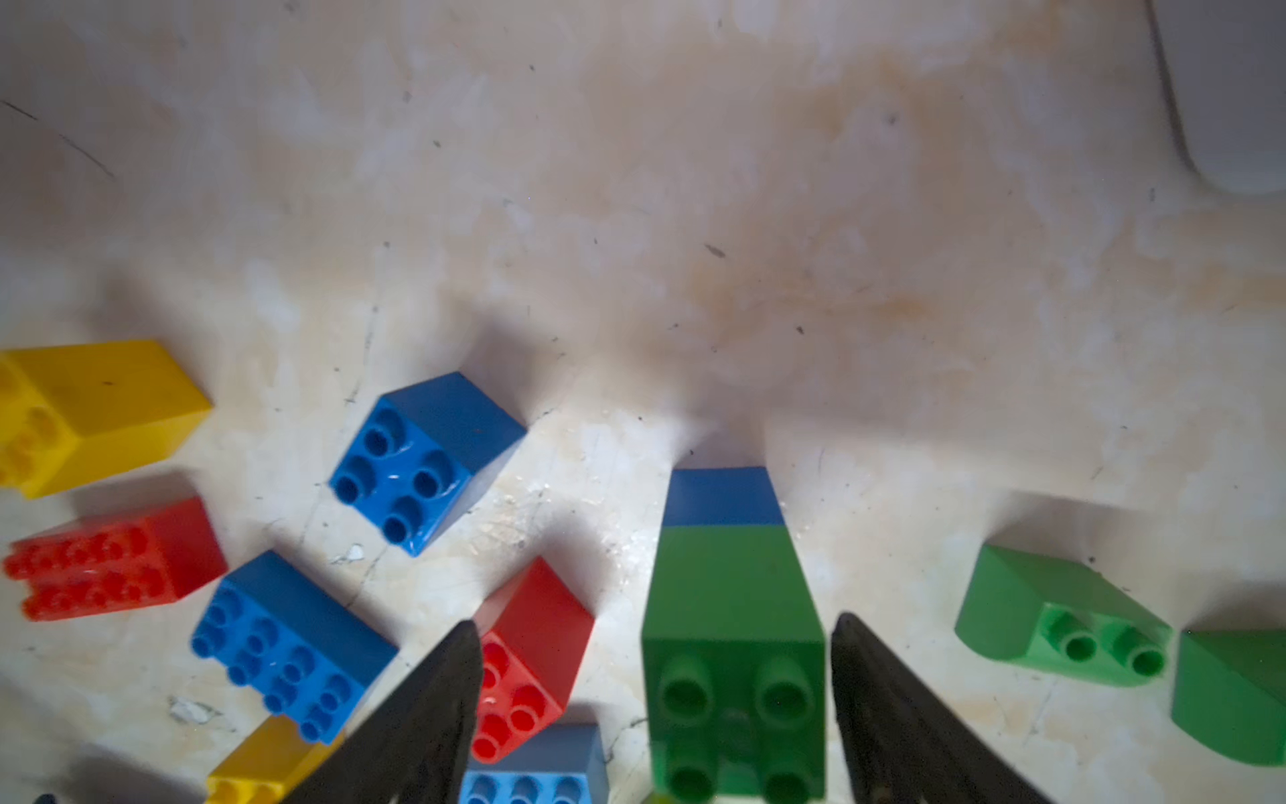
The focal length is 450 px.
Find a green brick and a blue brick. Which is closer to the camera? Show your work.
Green brick: at (731, 604), depth: about 8.2 cm
Blue brick: at (720, 498), depth: about 12.5 cm
Comparison: 8.2 < 12.5
Answer: green brick
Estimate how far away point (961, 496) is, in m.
0.14
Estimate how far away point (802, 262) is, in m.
0.14
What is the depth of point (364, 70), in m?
0.14
